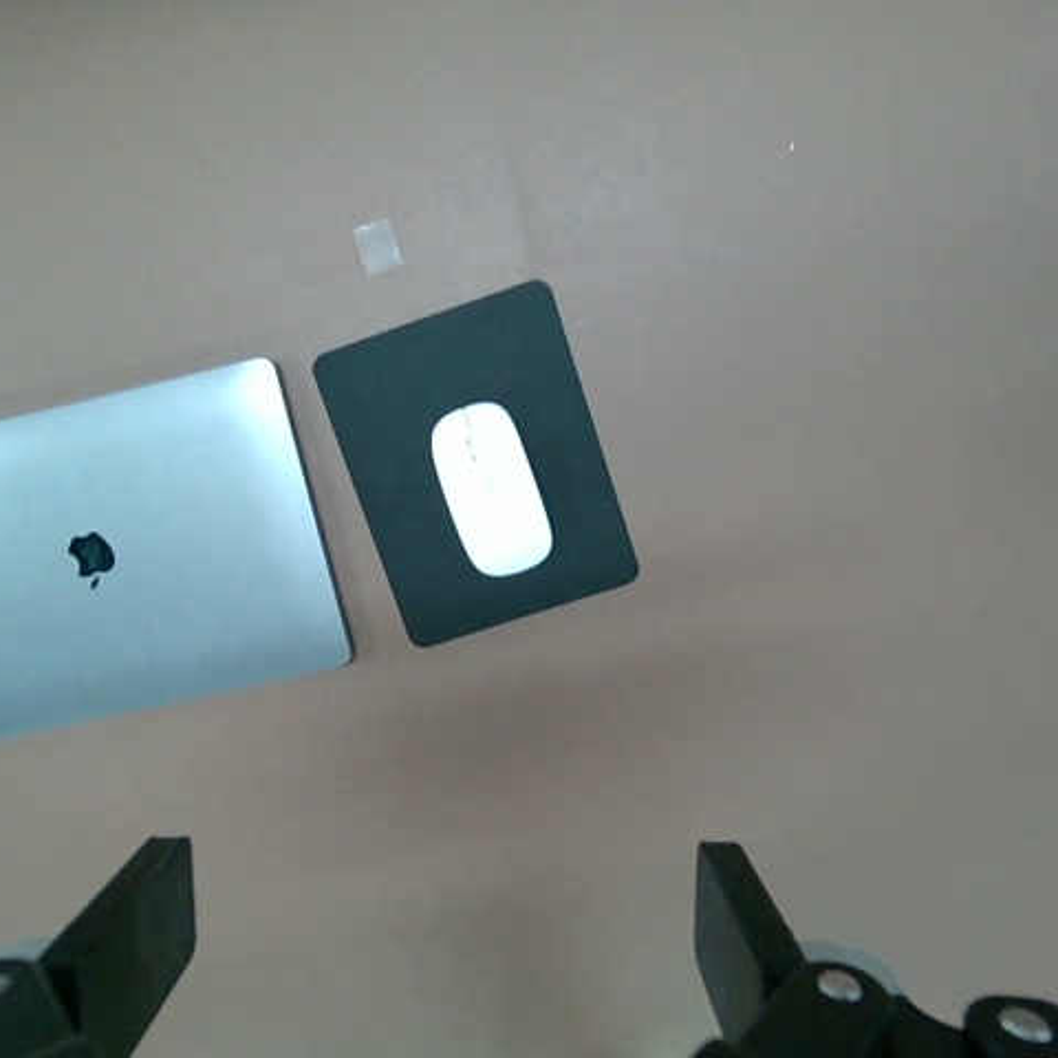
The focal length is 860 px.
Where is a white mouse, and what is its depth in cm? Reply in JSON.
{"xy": [477, 446], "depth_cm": 55.9}
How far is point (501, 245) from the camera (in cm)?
54.0
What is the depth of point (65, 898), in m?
0.627
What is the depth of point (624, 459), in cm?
56.0
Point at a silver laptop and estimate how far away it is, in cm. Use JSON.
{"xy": [113, 552], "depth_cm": 57.0}
